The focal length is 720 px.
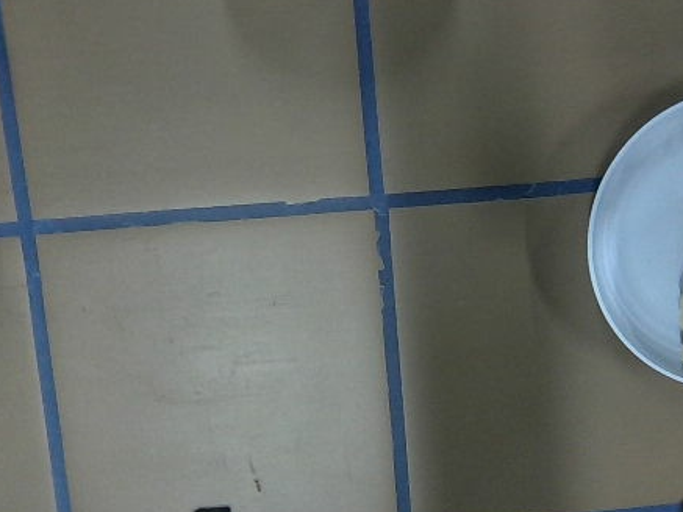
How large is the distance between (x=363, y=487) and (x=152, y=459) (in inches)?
5.95

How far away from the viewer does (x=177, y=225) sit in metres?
0.51

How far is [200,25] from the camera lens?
0.49 metres

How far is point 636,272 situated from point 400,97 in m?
0.20

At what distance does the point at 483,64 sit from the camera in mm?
483

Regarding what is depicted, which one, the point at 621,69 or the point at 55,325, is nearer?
the point at 621,69

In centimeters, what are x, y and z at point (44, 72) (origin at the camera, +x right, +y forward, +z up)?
(-19.7, 49.8, 12.2)

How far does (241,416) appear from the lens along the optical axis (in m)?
0.52

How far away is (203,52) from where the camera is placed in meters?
0.49

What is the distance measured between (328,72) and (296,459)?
27.2cm

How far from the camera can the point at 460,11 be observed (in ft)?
1.57

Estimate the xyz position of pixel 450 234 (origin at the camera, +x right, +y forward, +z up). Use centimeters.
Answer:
(7.6, 49.7, 1.5)

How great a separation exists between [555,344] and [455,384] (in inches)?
3.00

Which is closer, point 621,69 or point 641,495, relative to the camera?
point 621,69

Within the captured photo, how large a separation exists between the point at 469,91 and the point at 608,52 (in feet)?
0.32

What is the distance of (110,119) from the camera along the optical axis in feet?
1.64

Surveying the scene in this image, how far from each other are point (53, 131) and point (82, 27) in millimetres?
72

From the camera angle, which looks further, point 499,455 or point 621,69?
point 499,455

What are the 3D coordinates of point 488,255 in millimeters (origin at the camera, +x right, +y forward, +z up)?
(102, 497, 1)

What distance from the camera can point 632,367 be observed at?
1.644 feet

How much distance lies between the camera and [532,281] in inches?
19.60
